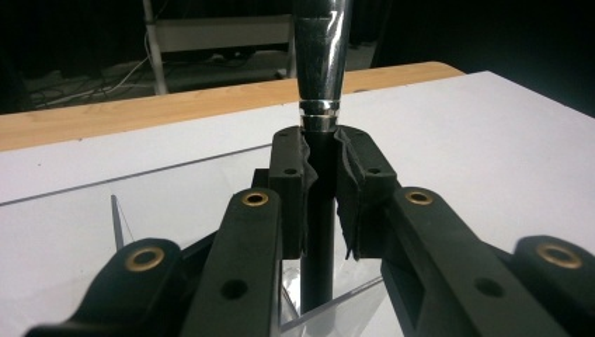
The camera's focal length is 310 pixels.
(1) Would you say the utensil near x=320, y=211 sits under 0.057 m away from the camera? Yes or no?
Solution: no
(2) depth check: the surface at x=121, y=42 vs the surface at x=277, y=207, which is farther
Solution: the surface at x=121, y=42
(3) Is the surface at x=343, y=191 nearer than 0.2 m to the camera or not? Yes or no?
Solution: yes
